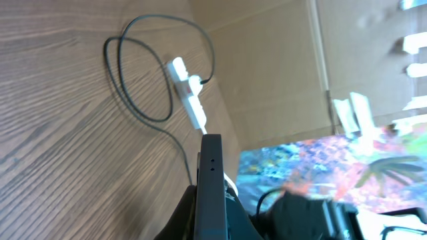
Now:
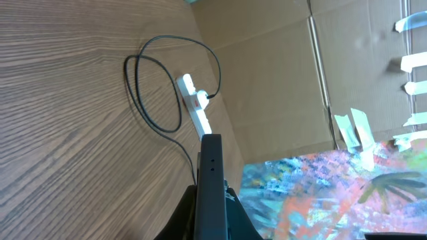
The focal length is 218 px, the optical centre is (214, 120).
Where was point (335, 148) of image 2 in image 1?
[333, 133]
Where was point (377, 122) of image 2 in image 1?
[377, 106]
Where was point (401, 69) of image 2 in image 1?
[404, 49]
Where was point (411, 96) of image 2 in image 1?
[413, 79]
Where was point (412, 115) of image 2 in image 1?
[412, 98]
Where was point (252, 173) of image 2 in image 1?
[249, 160]
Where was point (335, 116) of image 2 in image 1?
[335, 100]
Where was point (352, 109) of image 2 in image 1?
[353, 93]
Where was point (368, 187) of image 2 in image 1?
[366, 171]
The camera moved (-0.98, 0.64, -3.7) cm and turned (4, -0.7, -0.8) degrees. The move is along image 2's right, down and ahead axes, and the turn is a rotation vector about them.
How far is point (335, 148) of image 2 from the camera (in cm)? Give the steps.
Match in image 1: (333, 133)
Lens distortion: small
Corrected for the turn = (333, 133) rotated by (-4, 0.7, 0.8) degrees = (337, 150)
Shift in x = 337 - 335 = 2 px, too small to triangulate
Depth ~ 99.8 cm
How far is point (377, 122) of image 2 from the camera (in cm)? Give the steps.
Match in image 1: (377, 106)
Lens distortion: small
Corrected for the turn = (377, 106) rotated by (-4, 0.7, 0.8) degrees = (381, 123)
Shift in x = 381 - 377 = 4 px, too small to triangulate
Depth ~ 91.6 cm
